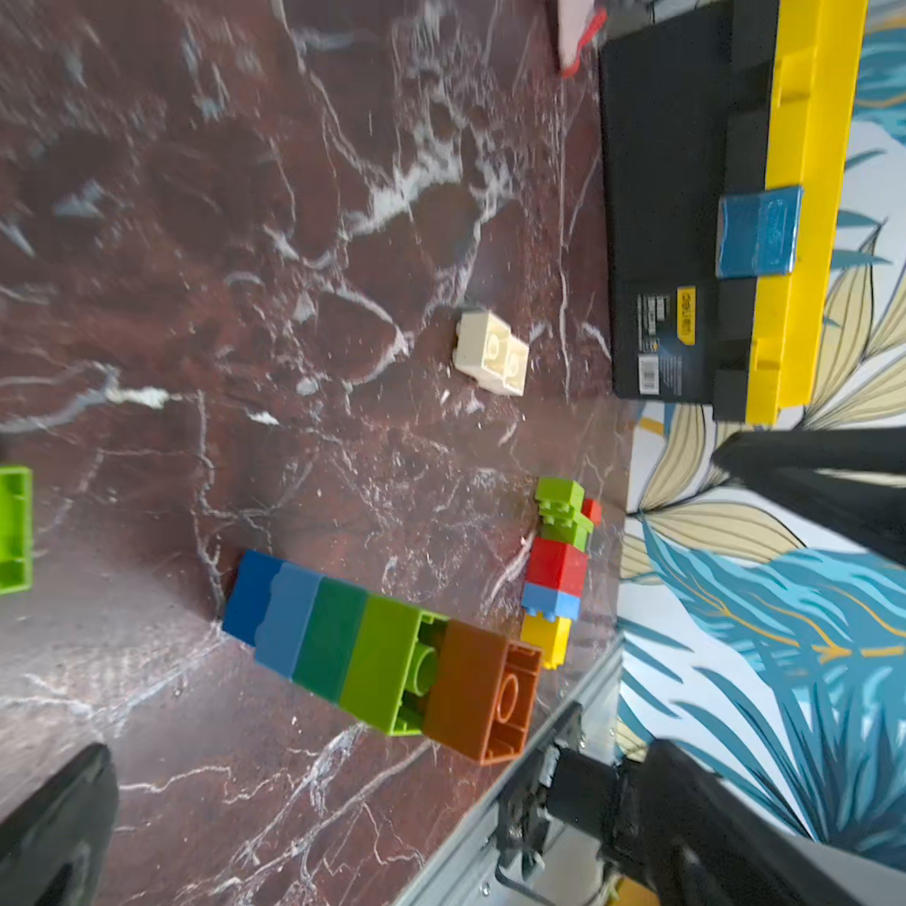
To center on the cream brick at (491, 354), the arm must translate right.
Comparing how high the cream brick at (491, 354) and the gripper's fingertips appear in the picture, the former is higher.
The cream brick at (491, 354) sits 33.1 cm from the camera.
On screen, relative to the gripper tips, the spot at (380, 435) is higher.
